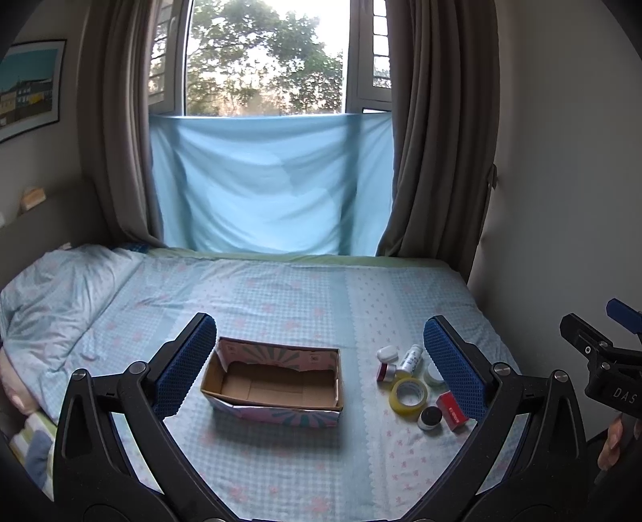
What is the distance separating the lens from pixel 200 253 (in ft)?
3.603

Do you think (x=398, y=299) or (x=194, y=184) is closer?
(x=398, y=299)

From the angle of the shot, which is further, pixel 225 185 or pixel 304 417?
pixel 225 185

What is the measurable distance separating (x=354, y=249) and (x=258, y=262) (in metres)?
0.518

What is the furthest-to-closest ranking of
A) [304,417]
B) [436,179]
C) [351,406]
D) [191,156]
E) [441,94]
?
1. [191,156]
2. [436,179]
3. [441,94]
4. [351,406]
5. [304,417]

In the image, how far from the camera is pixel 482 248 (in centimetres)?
99.3

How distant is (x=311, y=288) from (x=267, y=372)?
39.4 cm

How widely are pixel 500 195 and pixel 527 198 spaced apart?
6.84 inches

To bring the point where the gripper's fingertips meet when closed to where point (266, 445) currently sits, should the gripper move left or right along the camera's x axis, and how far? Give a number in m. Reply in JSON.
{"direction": "left", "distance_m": 0.121}

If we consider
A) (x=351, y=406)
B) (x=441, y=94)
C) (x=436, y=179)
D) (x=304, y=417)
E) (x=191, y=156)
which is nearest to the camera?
(x=304, y=417)

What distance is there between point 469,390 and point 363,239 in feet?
4.012

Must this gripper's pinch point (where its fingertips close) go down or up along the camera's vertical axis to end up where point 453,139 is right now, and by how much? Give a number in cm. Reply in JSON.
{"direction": "up", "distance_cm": 47.7}

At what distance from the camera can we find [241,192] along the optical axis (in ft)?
3.833

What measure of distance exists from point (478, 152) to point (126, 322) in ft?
5.087

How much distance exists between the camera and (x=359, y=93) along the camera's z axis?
1.017 m

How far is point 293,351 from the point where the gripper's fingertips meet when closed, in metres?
0.484

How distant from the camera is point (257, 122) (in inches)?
41.54

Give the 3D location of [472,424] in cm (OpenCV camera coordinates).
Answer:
(37.9, 44.1, 41.4)

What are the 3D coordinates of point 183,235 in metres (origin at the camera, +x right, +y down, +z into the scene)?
(-0.800, -0.076, 1.280)

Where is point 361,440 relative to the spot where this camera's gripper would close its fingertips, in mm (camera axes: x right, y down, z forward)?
(91, 397, 298)

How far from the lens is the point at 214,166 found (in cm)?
112.1

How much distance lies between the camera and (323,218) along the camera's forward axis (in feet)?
4.017

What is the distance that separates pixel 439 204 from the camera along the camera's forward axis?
986mm

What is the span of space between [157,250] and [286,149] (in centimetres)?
85.0

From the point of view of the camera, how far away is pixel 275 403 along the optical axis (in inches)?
20.12

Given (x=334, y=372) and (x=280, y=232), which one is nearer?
(x=334, y=372)

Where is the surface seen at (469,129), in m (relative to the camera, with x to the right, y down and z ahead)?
(0.604, -0.489, 0.794)
